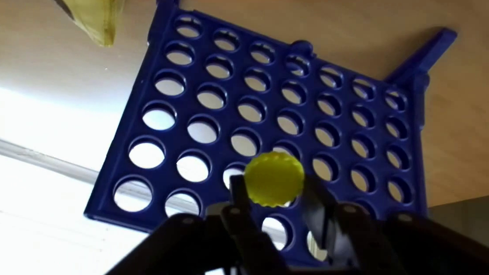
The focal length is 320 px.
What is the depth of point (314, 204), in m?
0.146
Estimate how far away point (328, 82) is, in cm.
30.1
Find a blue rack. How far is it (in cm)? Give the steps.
Location: (343, 106)
Opposite edges: (125, 109), (420, 145)
Size in pixels = √((420 - 125)² + (145 - 109)²) = 297 px
Actual size ≈ 25.0 cm
Depth = focal length × actual size / size in pixels = 320 × 25.0 / 297 = 26.9 cm
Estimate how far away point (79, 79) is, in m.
0.512
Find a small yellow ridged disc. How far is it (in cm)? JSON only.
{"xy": [275, 175], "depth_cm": 16.3}
